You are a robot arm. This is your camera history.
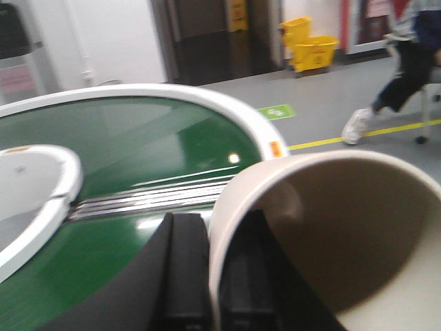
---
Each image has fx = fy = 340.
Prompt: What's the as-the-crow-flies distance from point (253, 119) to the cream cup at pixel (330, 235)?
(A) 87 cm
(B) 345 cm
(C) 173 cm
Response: A

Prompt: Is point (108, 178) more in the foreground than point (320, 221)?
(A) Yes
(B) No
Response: B

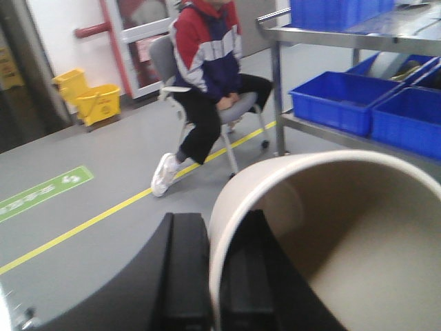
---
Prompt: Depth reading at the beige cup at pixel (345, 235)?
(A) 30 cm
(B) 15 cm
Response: B

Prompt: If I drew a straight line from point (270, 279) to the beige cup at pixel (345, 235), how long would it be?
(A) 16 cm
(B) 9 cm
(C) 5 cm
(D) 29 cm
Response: B

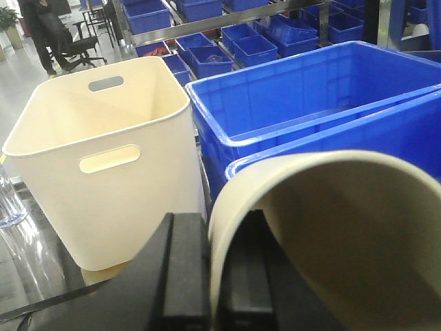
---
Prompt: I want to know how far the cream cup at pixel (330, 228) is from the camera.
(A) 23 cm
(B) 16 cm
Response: B

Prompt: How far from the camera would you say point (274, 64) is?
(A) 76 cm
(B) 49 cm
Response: A

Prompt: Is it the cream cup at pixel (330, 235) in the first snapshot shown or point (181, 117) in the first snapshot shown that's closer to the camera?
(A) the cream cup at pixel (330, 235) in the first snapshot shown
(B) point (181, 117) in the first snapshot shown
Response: A

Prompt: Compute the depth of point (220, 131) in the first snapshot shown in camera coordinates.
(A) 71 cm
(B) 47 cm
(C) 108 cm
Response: C

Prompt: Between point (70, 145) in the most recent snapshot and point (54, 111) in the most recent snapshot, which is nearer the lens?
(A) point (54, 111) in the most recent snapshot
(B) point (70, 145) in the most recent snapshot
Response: B

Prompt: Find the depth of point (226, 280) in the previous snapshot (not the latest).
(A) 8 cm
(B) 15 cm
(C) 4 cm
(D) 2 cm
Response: A

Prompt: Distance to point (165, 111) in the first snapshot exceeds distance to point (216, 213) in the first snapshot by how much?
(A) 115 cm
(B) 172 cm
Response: A

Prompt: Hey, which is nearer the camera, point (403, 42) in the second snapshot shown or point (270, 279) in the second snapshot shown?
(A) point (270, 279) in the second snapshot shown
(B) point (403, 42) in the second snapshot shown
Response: A

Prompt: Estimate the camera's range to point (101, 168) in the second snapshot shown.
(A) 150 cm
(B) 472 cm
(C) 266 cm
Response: C

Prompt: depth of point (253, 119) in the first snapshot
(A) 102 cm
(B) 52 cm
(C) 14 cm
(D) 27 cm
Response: A

